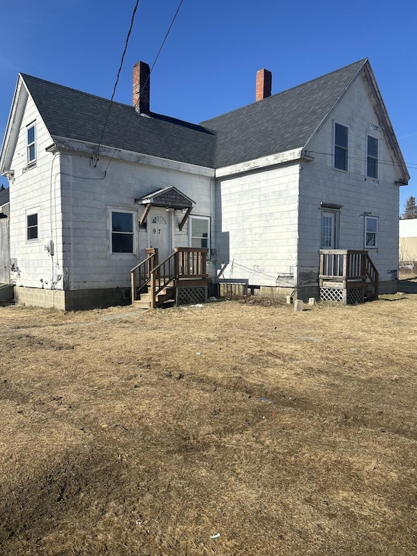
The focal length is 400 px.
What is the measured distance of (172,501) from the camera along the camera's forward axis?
2.70 m

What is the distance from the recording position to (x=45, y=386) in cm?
515

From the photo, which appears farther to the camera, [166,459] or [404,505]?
[166,459]

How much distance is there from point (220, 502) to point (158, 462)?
700 mm

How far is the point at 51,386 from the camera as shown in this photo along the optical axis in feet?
16.9

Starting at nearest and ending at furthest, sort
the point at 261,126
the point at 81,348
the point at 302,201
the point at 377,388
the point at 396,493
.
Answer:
the point at 396,493 < the point at 377,388 < the point at 81,348 < the point at 302,201 < the point at 261,126

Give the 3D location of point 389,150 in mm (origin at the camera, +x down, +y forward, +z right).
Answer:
(-5580, 17405, 7911)

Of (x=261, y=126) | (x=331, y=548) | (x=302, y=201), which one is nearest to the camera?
(x=331, y=548)

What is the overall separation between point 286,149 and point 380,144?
604cm

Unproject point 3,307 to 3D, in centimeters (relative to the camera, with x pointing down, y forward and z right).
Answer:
(104, 1391, -710)

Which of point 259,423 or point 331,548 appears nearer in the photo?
point 331,548

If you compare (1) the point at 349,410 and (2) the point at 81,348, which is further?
(2) the point at 81,348

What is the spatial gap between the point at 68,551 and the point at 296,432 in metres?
2.21

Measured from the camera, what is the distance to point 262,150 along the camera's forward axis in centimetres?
1452

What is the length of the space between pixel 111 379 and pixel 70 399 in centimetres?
80

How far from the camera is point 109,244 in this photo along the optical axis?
12.9 metres

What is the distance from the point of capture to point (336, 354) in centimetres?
667

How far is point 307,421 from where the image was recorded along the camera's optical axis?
157 inches

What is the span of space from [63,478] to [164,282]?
377 inches

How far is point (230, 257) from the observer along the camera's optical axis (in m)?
15.4

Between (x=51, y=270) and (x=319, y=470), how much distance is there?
11.1 m

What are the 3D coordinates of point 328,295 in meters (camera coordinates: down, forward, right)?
(0.60, 13.91, 4.16)

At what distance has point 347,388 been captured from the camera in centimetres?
499
